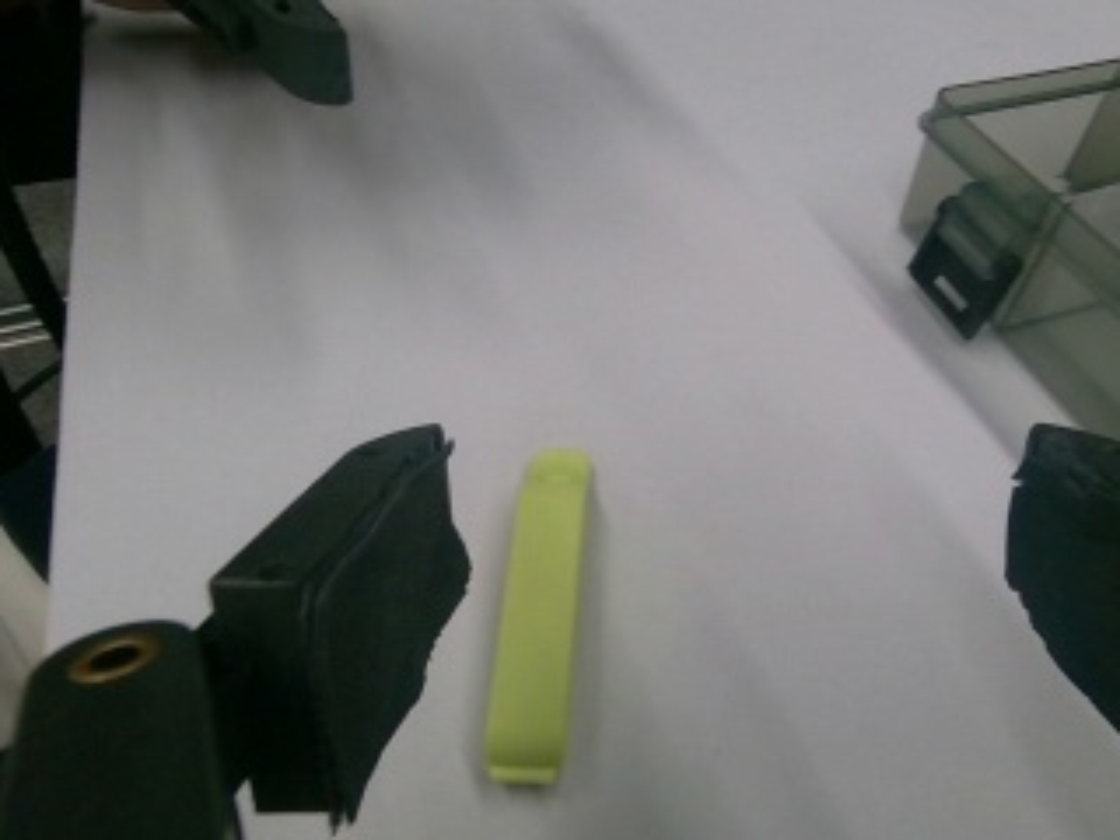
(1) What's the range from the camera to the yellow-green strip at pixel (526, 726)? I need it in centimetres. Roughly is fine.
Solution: approx. 12 centimetres
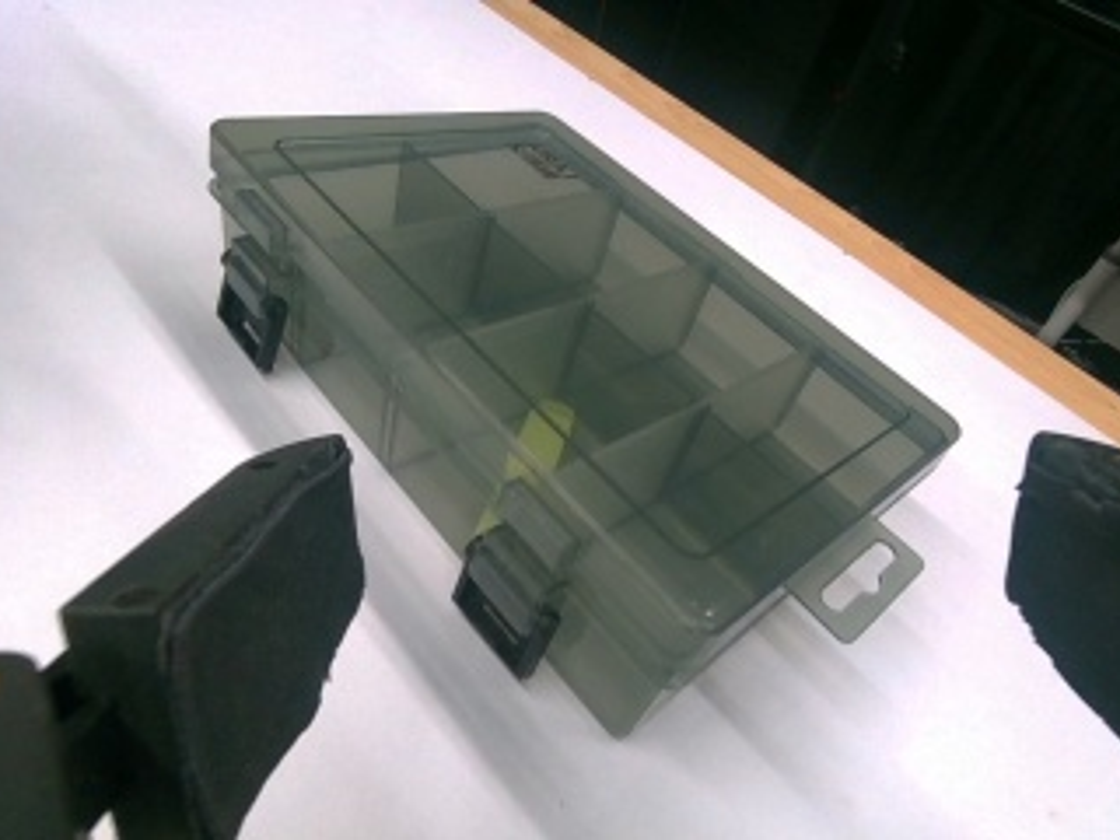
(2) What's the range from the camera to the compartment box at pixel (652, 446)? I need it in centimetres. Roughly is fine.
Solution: approx. 20 centimetres
